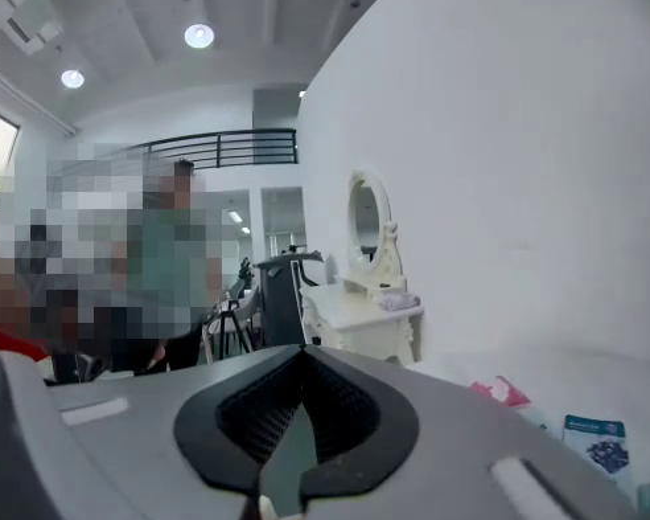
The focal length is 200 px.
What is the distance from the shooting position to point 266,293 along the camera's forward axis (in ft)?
6.110

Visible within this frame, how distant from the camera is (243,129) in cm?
338.4

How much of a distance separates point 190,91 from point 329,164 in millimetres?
4249

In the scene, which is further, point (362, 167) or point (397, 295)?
point (362, 167)

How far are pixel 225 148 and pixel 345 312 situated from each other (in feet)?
12.754

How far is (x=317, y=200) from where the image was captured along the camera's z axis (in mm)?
2509

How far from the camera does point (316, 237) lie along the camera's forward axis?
2731mm

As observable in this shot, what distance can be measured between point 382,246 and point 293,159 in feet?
10.572

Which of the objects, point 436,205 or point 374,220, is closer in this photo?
point 436,205

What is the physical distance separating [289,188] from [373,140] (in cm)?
265.2

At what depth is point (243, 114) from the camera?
3.375 metres

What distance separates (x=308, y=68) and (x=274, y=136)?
2.209 metres

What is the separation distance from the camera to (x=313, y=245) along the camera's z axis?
9.614 ft

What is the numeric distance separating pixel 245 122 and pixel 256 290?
3.581 metres

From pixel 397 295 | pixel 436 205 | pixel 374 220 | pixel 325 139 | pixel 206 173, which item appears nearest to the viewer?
pixel 436 205

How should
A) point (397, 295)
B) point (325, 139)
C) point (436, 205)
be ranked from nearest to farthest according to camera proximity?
point (436, 205), point (397, 295), point (325, 139)

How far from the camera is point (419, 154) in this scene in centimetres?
79.5

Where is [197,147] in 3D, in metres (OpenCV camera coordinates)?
(-2.465, -2.206, 3.106)

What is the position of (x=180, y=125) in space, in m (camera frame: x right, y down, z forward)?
(-2.974, -2.826, 3.020)

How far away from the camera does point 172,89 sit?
9.425 ft

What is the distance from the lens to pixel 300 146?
3.226 m

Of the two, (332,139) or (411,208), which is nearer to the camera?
(411,208)

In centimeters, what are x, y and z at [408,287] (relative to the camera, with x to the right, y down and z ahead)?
(43.6, 14.5, 99.9)
